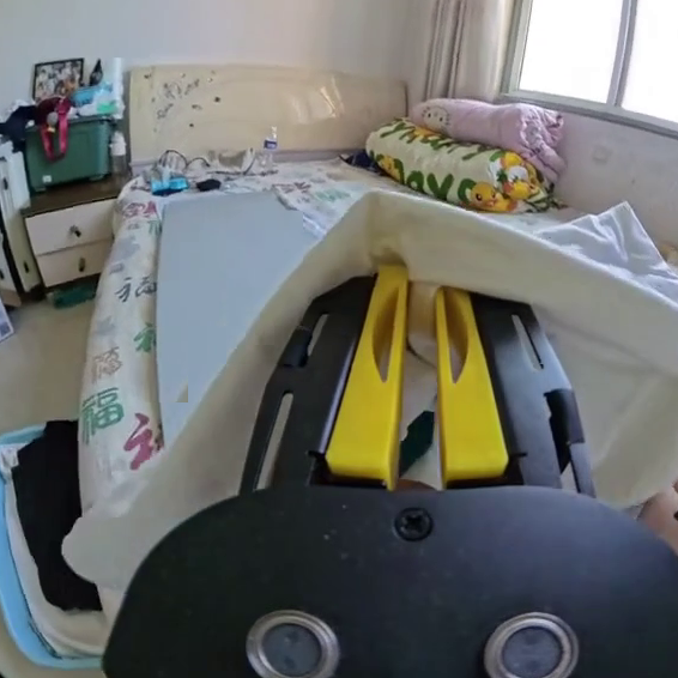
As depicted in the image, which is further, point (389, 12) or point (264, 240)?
point (389, 12)

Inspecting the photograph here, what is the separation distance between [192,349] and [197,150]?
1668 mm

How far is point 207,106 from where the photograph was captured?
160.6 cm

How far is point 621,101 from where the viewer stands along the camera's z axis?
1.01 meters

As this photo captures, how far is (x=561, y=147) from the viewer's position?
1.26 metres

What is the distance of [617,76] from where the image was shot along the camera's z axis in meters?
0.94

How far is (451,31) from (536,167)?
114.4cm

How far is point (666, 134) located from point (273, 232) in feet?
5.69

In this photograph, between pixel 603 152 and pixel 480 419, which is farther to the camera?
pixel 603 152

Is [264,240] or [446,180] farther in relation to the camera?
[446,180]

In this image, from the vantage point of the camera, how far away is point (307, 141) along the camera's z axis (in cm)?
198.7

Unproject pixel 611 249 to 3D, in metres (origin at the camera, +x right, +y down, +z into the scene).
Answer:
(0.445, -0.129, 0.414)

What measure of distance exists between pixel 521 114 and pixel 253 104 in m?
1.57

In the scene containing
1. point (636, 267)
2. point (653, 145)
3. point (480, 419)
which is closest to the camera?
point (480, 419)

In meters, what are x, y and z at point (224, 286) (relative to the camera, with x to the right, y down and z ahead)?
(-0.255, -0.105, 0.728)

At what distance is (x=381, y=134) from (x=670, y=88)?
1.63 metres

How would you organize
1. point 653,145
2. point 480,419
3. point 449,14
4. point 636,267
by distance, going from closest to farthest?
point 480,419 < point 636,267 < point 653,145 < point 449,14

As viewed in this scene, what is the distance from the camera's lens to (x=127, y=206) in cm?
119.2

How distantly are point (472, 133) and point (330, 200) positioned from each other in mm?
769

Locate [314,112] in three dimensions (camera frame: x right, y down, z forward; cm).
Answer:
(-23.4, -146.8, 190.1)

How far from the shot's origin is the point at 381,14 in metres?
1.63

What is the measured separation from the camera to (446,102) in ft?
4.56

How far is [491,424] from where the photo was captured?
0.221ft
